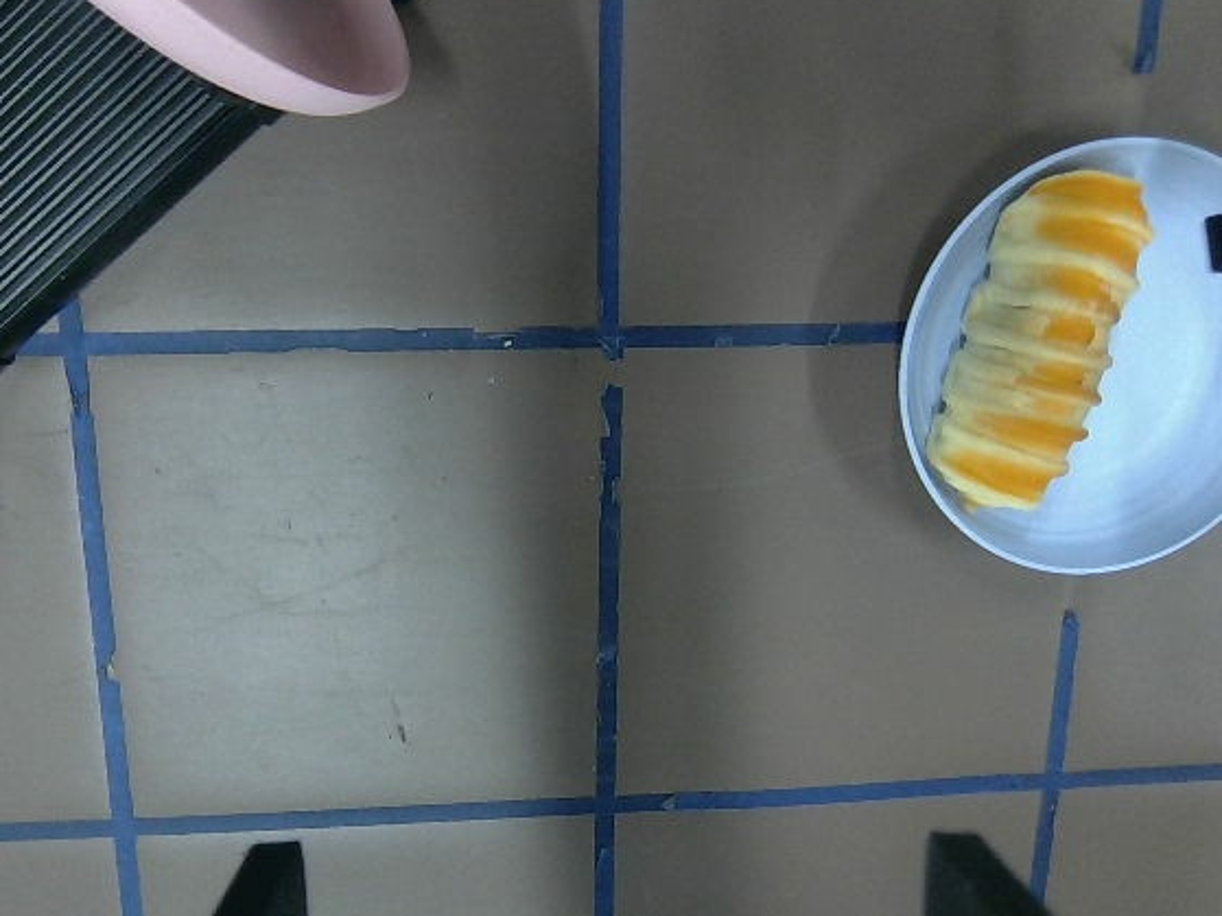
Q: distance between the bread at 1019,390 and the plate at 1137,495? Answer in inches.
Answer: 4.5 in
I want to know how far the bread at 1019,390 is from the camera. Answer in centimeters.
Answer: 44.4 cm
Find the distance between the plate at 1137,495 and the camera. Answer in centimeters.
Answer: 50.3 cm
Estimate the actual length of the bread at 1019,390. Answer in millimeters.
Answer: 151 mm
